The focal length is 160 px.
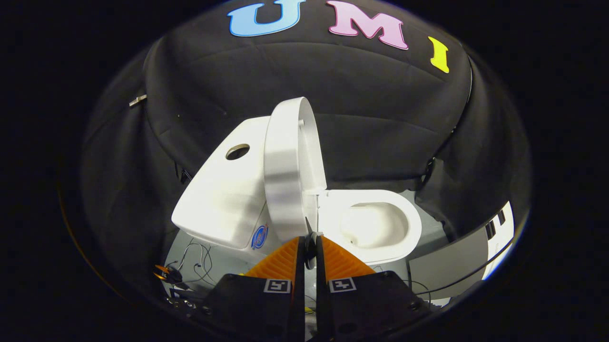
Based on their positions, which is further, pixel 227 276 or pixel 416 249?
pixel 416 249

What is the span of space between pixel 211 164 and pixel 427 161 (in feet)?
4.053

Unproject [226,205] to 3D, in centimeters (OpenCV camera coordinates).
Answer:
(-11.0, 4.3, 18.6)

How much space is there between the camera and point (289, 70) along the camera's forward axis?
452 mm

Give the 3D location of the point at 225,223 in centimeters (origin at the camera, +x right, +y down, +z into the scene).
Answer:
(-10.3, 6.6, 16.7)

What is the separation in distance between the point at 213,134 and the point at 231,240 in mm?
690

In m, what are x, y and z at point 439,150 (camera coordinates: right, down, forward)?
(0.939, -0.223, 0.800)

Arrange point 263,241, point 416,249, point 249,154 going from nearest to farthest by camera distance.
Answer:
point 263,241 → point 249,154 → point 416,249

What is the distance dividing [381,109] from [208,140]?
861mm

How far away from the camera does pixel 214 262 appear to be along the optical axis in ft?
2.191

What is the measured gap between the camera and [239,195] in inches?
7.86

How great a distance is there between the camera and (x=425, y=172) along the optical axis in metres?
0.977

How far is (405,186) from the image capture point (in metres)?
1.090

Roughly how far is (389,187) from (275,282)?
3.929 ft

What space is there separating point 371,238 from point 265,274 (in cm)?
64.3

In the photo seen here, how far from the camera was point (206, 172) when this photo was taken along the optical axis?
23.2 cm

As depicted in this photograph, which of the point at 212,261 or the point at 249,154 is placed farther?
the point at 212,261

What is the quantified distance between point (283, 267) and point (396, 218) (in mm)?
596

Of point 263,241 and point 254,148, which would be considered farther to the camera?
point 254,148

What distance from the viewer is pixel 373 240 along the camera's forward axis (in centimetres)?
57.9

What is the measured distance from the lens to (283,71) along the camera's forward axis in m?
0.454

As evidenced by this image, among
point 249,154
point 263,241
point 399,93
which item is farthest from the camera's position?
point 399,93

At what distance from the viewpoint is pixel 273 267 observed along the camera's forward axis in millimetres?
88
